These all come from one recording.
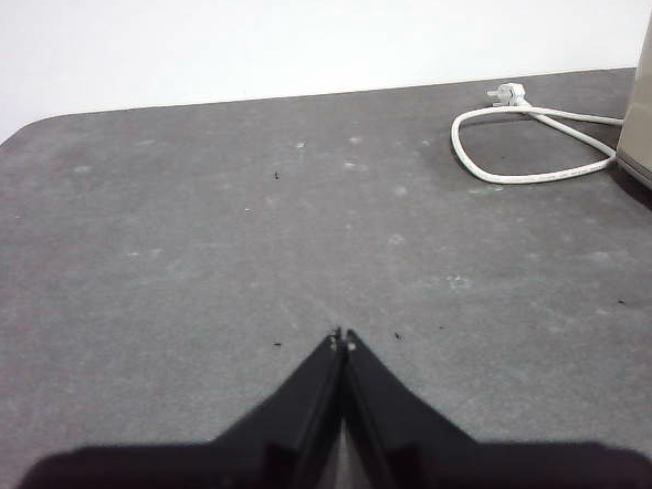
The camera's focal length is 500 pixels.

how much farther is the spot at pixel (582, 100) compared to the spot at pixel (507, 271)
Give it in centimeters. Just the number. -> 30.4
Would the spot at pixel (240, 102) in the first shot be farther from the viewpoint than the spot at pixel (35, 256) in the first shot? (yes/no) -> yes
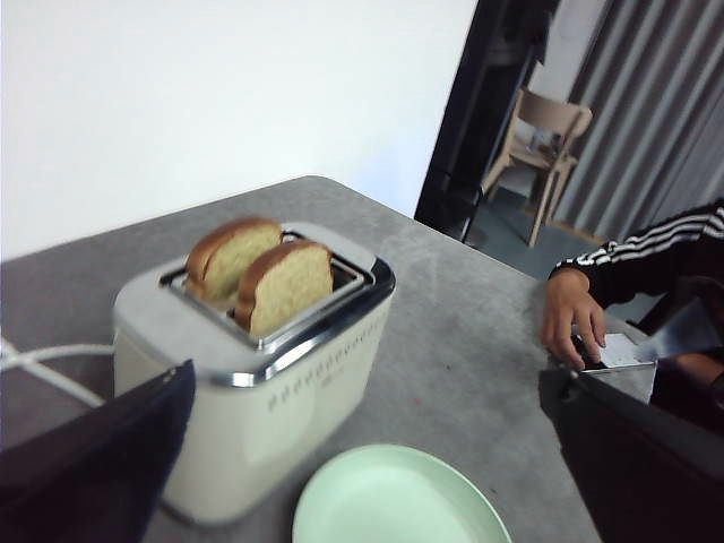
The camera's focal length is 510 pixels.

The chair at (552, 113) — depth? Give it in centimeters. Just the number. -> 284.2
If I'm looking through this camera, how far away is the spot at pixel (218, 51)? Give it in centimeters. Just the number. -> 81.8
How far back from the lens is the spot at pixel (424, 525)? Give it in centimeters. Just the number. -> 48.3
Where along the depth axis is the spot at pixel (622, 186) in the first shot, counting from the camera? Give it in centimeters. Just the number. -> 44.6
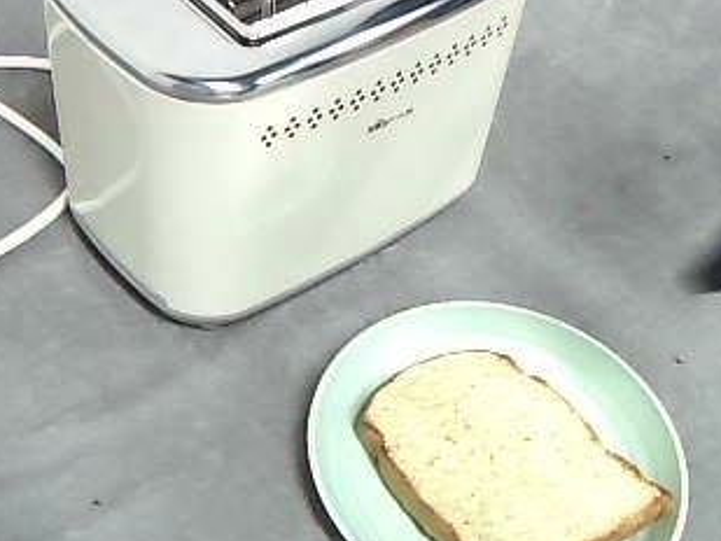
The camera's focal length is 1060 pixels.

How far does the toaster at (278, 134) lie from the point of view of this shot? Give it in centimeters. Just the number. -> 50.3
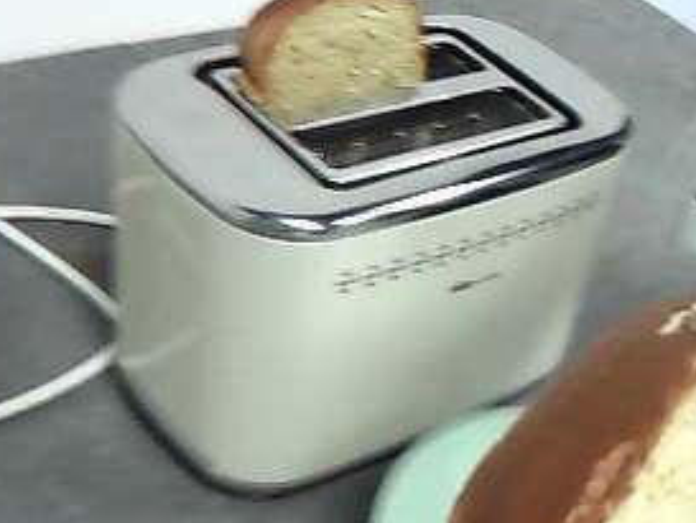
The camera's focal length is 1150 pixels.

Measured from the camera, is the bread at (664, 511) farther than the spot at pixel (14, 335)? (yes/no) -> no
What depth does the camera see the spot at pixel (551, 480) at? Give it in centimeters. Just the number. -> 12.9
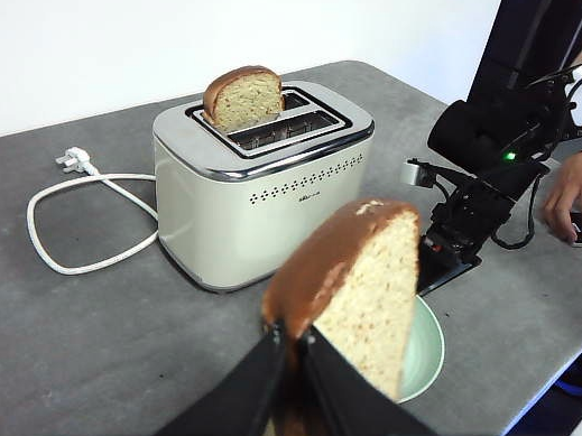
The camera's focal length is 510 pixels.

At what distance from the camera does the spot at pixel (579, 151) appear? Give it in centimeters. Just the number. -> 91.2
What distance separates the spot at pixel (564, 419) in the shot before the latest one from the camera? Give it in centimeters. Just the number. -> 13.8
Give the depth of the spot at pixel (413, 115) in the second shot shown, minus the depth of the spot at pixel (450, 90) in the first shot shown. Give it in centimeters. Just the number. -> 76.4
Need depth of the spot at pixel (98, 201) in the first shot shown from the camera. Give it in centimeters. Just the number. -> 48.7
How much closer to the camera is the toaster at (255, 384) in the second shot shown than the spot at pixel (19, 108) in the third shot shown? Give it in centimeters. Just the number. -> 34.8
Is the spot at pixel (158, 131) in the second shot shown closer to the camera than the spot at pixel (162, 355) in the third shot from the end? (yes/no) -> no
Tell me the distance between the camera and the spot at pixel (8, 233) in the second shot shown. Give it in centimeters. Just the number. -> 67.4
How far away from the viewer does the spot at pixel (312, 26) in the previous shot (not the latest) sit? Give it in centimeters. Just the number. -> 56.5
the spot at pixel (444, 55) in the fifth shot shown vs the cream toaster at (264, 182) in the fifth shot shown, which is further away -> spot at pixel (444, 55) in the fifth shot shown
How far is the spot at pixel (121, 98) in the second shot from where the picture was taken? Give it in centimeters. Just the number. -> 72.0
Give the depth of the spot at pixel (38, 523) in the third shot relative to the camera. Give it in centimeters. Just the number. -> 51.2
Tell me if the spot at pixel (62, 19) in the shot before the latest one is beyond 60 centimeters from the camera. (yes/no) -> yes
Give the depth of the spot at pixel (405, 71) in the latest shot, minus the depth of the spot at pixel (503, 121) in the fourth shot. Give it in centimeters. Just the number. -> 89.0
